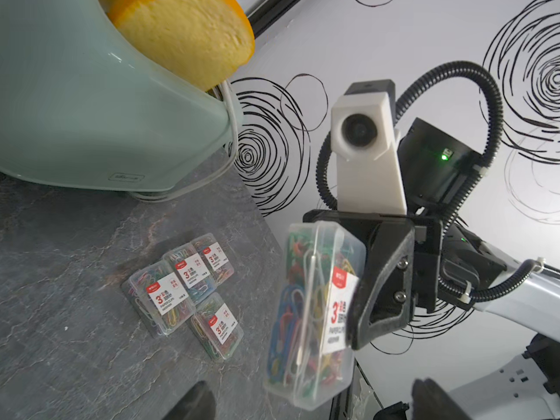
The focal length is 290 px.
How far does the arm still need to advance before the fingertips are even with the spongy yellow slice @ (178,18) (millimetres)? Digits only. 212
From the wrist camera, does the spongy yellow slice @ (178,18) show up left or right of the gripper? left
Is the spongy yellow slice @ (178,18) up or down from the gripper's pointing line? up
